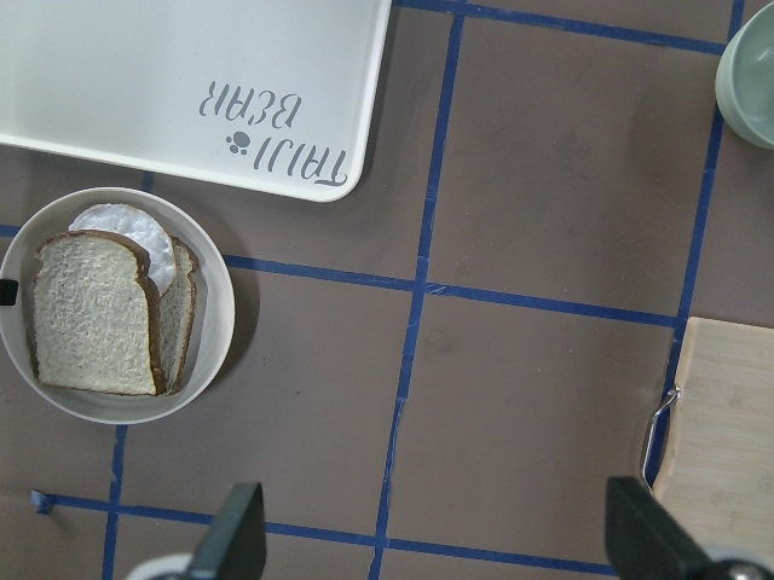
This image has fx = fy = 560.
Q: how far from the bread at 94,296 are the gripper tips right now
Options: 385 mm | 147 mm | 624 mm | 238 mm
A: 385 mm
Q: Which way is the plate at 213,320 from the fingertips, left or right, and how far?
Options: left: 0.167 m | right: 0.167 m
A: left: 0.167 m
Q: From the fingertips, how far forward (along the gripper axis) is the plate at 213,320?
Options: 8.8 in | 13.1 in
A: 13.1 in
